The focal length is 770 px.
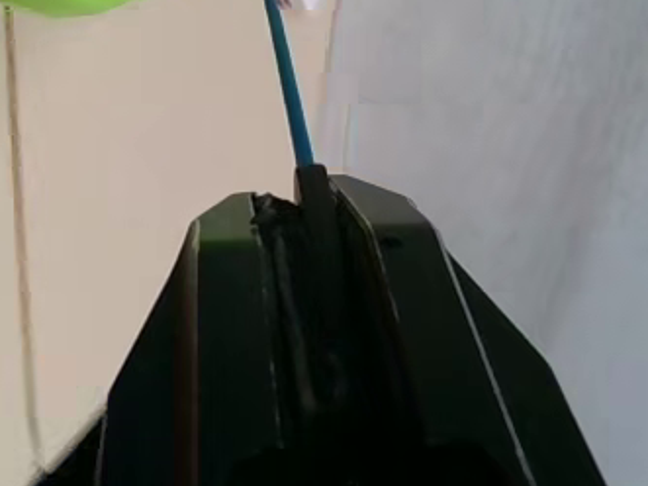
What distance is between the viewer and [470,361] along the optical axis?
6.5cm

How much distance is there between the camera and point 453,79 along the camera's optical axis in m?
0.584

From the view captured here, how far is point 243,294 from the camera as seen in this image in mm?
68

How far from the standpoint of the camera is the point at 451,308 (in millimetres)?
68

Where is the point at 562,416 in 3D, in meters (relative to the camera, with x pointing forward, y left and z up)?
(0.066, -0.019, -0.014)

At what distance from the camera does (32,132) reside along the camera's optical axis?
266mm

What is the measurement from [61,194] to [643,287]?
1.782 ft

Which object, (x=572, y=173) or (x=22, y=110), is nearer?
(x=22, y=110)

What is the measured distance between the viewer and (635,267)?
0.681 metres

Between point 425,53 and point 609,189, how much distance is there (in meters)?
0.204

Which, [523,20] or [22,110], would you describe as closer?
[22,110]

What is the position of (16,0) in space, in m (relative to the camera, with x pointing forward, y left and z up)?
(0.161, 0.068, 0.054)

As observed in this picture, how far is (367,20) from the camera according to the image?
1.717ft

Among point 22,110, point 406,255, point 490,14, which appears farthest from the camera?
point 490,14

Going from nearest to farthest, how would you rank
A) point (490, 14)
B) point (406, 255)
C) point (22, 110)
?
point (406, 255) < point (22, 110) < point (490, 14)

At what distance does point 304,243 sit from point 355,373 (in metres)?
0.016

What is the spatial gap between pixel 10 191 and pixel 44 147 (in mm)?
21

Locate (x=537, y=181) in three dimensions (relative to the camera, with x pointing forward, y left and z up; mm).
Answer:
(653, -174, 52)

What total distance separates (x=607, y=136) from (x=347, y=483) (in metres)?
0.608

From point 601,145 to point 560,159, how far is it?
0.032m

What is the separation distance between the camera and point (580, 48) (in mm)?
585

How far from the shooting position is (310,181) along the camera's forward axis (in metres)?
0.089

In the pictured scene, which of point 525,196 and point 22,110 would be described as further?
point 525,196
